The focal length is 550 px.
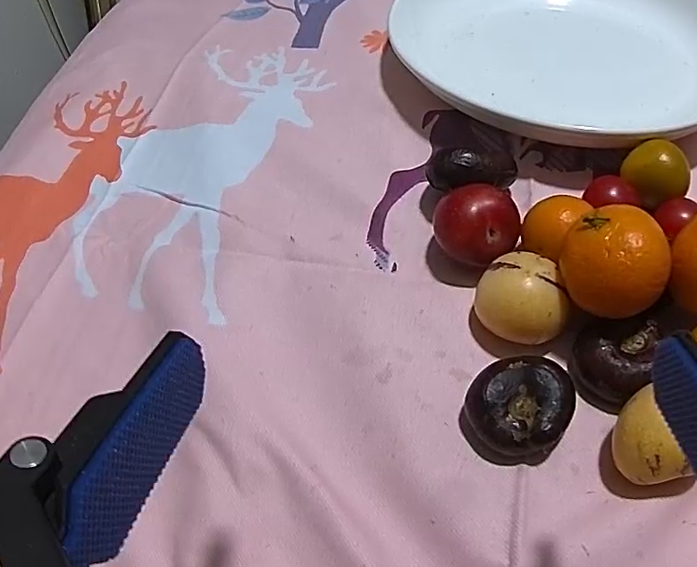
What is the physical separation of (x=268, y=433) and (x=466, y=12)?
0.340 metres

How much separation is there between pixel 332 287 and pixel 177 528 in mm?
132

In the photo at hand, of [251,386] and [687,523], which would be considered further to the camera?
[251,386]

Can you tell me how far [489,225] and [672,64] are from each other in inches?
9.04

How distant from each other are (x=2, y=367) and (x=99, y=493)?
0.717ft

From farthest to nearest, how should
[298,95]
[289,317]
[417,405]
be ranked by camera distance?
[298,95] > [289,317] > [417,405]

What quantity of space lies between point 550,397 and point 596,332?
0.036 meters

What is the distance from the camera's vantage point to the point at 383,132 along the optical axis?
12.76 inches

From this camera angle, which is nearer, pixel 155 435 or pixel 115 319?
pixel 155 435

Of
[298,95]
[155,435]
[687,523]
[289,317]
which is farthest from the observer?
[298,95]

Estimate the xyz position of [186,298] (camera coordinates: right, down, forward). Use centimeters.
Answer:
(-8.0, 0.9, 26.4)

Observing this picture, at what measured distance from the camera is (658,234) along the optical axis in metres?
0.186

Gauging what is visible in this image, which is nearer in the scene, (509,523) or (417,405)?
(509,523)

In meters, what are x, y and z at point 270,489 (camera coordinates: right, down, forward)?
(-0.032, 0.080, 0.202)

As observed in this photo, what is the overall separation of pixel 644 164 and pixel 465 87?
13.1 centimetres

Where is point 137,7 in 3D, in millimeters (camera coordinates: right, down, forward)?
(-224, -265, 477)

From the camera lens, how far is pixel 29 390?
235mm

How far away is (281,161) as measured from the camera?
0.317 meters

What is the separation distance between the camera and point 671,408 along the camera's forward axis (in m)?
0.095

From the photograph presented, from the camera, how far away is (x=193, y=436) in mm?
218

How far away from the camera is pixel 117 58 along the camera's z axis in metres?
0.413

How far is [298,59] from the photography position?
15.30 inches

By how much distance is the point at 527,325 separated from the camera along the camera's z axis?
0.697 feet
